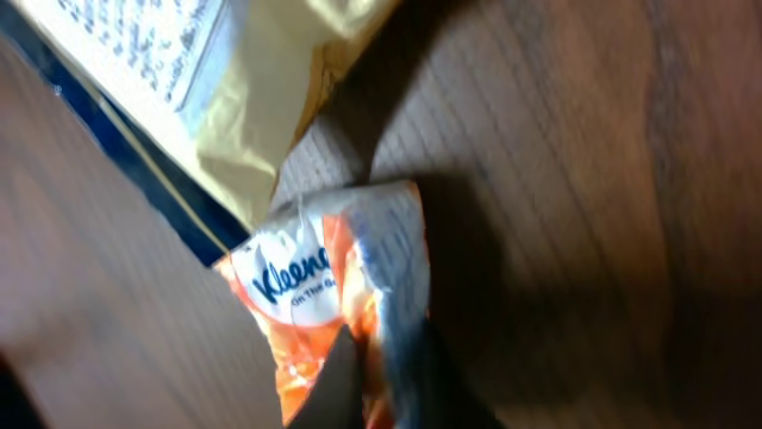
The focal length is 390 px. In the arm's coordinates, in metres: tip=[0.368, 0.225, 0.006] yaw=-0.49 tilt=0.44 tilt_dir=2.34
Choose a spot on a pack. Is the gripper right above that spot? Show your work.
Pack: at (312, 292)
Going straight down, the gripper lands at: (401, 320)
Error right in the image ~ -0.015 m
Error up in the image ~ 0.017 m
Image right, in the arm's axes = (cos(yaw), sin(yaw)) = (cos(-0.49), sin(-0.49)) = (0.882, -0.471)
Image up, in the arm's axes = (-sin(yaw), cos(yaw)) = (0.471, 0.882)
Move = error right * image right + error up * image up = -0.015 * (0.882, -0.471) + 0.017 * (0.471, 0.882) = (-0.005, 0.022) m
Target = tip + move = (0.368, 0.225) + (-0.005, 0.022) = (0.363, 0.247) m
Length of the move = sqrt((-0.005)**2 + 0.022**2) = 0.023 m
Lined up (within 0.02 m)? 0.023 >= 0.02, so no
